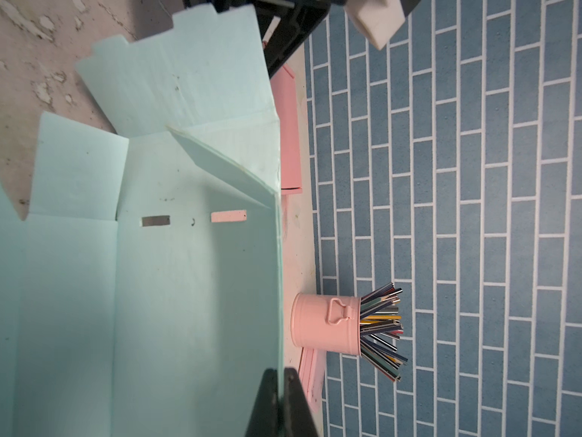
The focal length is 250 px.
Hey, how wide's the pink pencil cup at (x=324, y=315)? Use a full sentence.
For the pink pencil cup at (x=324, y=315), the width is 114 millimetres.

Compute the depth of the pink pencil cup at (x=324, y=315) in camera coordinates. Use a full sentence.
The scene depth at the pink pencil cup at (x=324, y=315) is 430 millimetres.

